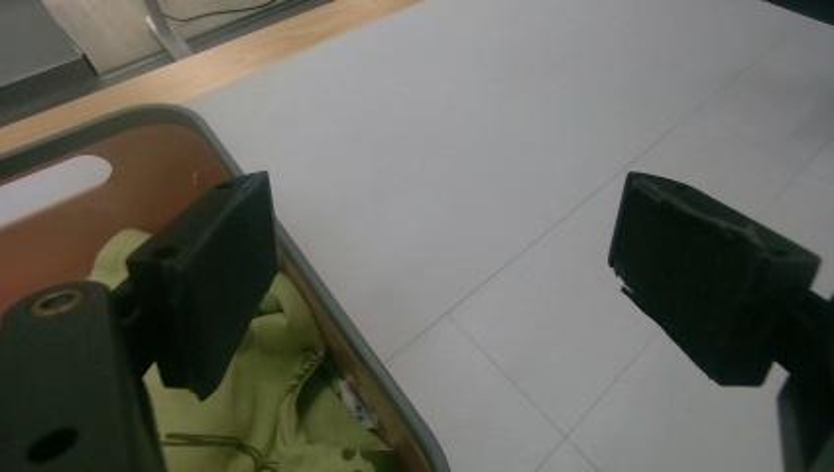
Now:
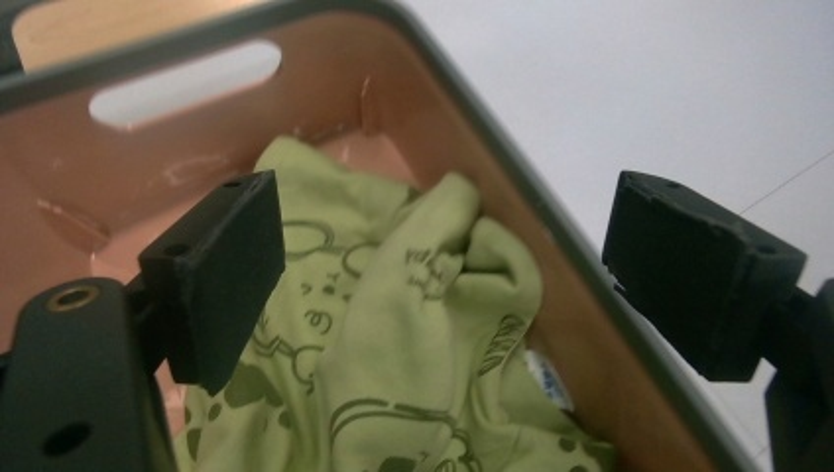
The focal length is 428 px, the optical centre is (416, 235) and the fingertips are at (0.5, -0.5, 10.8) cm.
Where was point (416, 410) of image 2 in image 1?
[210, 438]
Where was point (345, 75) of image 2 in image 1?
[174, 171]
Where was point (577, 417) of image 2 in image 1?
[381, 435]
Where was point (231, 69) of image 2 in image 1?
[67, 181]
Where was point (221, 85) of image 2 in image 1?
[59, 194]
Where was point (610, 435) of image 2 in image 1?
[398, 447]
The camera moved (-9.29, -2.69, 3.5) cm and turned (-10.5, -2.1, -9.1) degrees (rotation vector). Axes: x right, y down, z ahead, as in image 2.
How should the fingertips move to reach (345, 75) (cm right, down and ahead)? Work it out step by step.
In image 1: (174, 171)
Lens distortion: small
Corrected for the turn = (174, 171) rotated by (10.5, 2.1, 9.1) degrees = (202, 52)
Shift in x = 202 - 345 = -143 px
Pixels from centre = 202 - 416 = -214 px
Depth = (focal length × move right - pixels from centre × move ahead) / shift = (428 × (-9.29) - (-214) × 3.5) / (-143) = (-3976.12 - (-749)) / (-143) = -3227.12 / (-143) = 22.6 cm
Right of the camera = (x - centre x) × depth / focal length = (345 - 416) × 22.6 / 428 = -3.7 cm
Down from the camera = (y - centre y) × depth / focal length = (75 - 235) × 22.6 / 428 = -8.4 cm
Offset = (right, down, depth) - fingertips = (-3.7, -8.4, 22.6) - (0.5, -0.5, 10.8) = (-4.2, -7.9, 11.8) cm
Is that point where the fingertips would close? no
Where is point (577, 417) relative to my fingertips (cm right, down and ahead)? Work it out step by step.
In image 1: (381, 435)
Lens distortion: small
Corrected for the turn = (381, 435) rotated by (10.5, 2.1, 9.1) degrees = (375, 340)
Shift in x = 375 - 577 = -202 px
Pixels from centre = 375 - 416 = -41 px
Depth = (focal length × move right - pixels from centre × move ahead) / shift = (428 × (-9.29) - (-41) × 3.5) / (-202) = (-3976.12 - (-143.5)) / (-202) = -3832.62 / (-202) = 19.0 cm
Right of the camera = (x - centre x) × depth / focal length = (577 - 416) × 19.0 / 428 = 7.1 cm
Down from the camera = (y - centre y) × depth / focal length = (417 - 235) × 19.0 / 428 = 8.1 cm
Offset = (right, down, depth) - fingertips = (7.1, 8.1, 19.0) - (0.5, -0.5, 10.8) = (6.6, 8.6, 8.2) cm
Is that point where the fingertips would close? no
